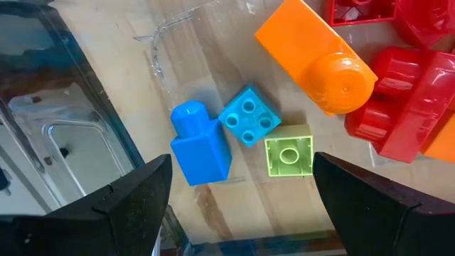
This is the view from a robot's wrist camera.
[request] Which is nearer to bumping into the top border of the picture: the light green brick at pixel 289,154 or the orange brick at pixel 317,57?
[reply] the orange brick
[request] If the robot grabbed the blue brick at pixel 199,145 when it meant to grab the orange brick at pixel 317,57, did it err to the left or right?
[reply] left
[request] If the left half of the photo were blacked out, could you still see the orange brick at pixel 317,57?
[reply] yes
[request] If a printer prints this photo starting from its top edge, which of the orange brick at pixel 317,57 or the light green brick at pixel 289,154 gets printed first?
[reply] the orange brick
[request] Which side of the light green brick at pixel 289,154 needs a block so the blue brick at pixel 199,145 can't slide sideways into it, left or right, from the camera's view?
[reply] left
